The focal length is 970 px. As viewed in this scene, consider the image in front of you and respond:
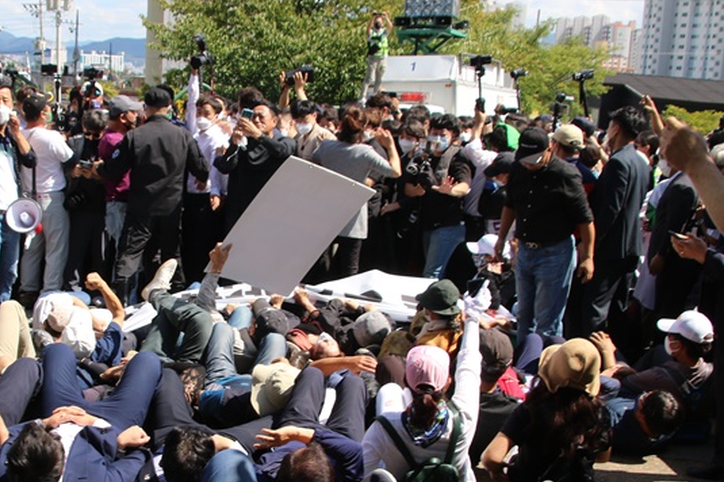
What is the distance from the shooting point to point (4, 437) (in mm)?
4824

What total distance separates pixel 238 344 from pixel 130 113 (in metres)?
3.27

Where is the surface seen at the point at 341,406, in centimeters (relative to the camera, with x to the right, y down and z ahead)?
(-11, 92, 534)

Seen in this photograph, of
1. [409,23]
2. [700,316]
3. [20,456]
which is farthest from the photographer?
[409,23]

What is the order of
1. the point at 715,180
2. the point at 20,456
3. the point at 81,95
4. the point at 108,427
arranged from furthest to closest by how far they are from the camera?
the point at 81,95 > the point at 108,427 > the point at 20,456 > the point at 715,180

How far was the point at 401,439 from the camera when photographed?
16.1ft

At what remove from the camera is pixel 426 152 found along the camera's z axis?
9.76 m

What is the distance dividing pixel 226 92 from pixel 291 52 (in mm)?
2507

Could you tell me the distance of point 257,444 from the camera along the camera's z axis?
16.2 feet

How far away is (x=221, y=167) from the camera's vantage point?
8.48m

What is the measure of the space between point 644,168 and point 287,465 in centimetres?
399

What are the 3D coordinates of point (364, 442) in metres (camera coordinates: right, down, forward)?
(0.01, 1.05, 5.05)

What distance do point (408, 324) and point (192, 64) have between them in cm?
369

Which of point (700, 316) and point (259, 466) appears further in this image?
point (700, 316)

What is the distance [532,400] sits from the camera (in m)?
4.89

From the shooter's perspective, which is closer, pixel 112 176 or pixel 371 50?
pixel 112 176

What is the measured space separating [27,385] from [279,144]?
143 inches

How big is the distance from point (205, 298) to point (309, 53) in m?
26.7

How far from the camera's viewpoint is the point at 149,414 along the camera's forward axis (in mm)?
5405

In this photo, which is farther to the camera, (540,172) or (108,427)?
(540,172)

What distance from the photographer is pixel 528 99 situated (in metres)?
59.1

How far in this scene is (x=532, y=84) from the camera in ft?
199

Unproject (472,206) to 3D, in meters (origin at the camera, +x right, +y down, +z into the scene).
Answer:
(1.01, -0.31, 9.14)
